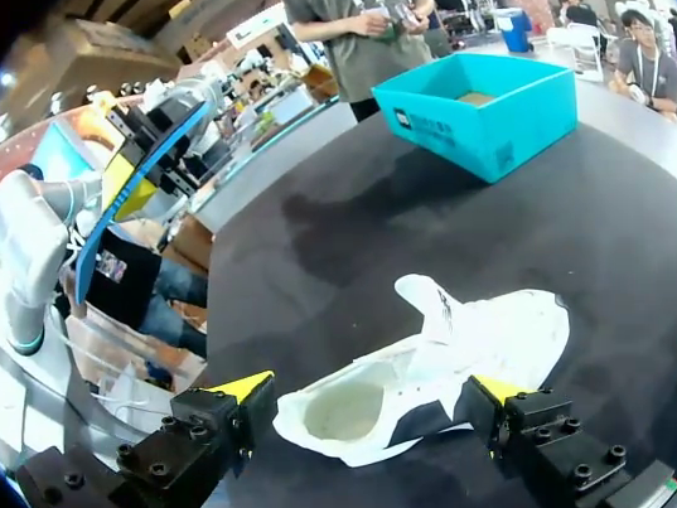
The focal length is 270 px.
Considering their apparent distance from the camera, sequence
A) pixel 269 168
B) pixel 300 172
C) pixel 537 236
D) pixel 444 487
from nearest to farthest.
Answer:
pixel 444 487
pixel 537 236
pixel 300 172
pixel 269 168

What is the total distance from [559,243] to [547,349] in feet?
0.548

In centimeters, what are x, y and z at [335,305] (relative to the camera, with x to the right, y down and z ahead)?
(-0.4, 7.7, 39.4)

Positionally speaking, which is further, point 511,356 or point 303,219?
point 303,219

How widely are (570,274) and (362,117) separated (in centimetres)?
87.1

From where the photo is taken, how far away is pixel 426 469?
0.632ft

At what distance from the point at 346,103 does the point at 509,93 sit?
1.057m

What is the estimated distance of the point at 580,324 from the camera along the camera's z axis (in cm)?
19.0

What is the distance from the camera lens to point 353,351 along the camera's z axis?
1.082 ft

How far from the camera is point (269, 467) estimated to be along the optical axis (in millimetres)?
277

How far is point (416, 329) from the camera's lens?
0.992ft

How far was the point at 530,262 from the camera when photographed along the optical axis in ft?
0.878

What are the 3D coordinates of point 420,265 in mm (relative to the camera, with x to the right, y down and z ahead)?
(114, 15, 357)

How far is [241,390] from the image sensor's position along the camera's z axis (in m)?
0.083

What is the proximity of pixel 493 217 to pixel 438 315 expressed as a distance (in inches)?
11.52

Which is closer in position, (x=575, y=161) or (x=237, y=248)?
(x=575, y=161)

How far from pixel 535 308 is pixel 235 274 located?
2.016ft

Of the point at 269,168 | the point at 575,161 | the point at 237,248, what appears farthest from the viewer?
the point at 269,168

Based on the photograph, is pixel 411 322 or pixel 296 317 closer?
pixel 411 322

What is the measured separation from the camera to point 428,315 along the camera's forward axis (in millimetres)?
119

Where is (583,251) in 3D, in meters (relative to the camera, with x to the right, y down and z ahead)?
(0.305, -0.013, 0.229)

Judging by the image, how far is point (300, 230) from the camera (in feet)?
1.892

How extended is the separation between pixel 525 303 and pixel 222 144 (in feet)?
6.866
